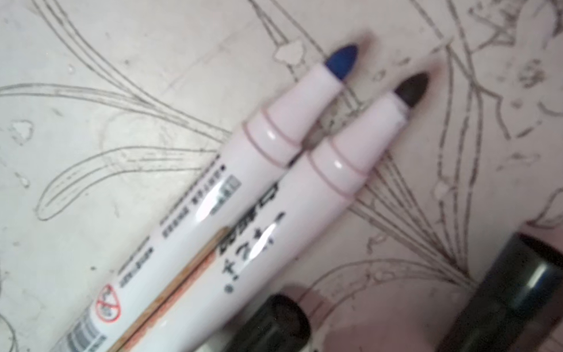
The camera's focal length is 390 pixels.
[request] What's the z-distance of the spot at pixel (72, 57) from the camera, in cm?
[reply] It's 9.0 centimetres away.
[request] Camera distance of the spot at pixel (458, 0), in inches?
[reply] 2.9 inches.
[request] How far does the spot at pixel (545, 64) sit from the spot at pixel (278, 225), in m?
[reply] That's roughly 0.057 metres.
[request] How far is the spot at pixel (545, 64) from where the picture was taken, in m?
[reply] Looks like 0.075 metres.
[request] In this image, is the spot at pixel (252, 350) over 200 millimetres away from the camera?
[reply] No
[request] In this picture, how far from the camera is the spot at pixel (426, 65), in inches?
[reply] I'd say 3.1 inches.
